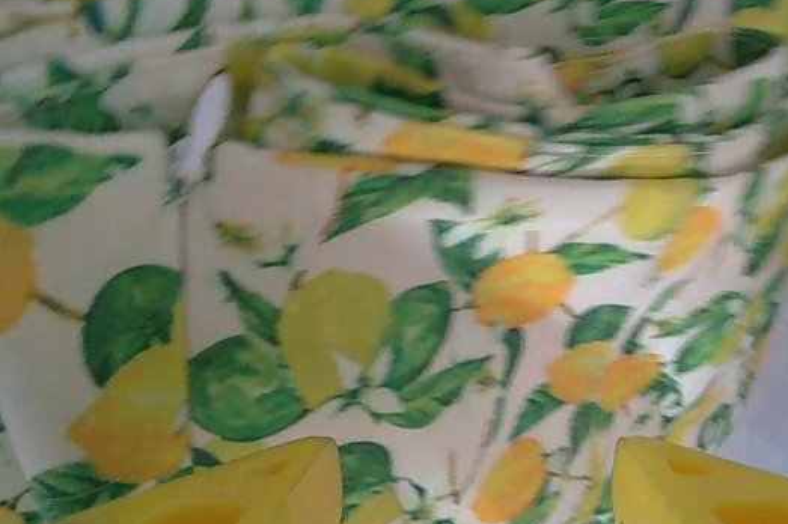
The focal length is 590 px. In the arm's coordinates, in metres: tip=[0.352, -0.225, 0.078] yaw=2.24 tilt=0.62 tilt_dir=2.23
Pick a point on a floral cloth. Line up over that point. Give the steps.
Floral cloth: pixel (488, 235)
Going straight down, the gripper lands at: (378, 362)
Offset right in the picture ~ 0.024 m
Offset up in the picture ~ 0.023 m
Picture right, in the arm's axes = (cos(yaw), sin(yaw)) = (cos(2.24), sin(2.24)) = (-0.620, 0.784)
Picture up, in the arm's axes = (-sin(yaw), cos(yaw)) = (-0.784, -0.620)
Move = offset right * picture right + offset up * picture up = 0.024 * (-0.620, 0.784) + 0.023 * (-0.784, -0.620) = (-0.033, 0.005) m
Target = tip + move = (0.352, -0.225) + (-0.033, 0.005) = (0.319, -0.220) m
Distance to move = sqrt((-0.033)**2 + 0.005**2) = 0.033 m
Lined up before the move (within 0.02 m)? 0.033 >= 0.02, so no
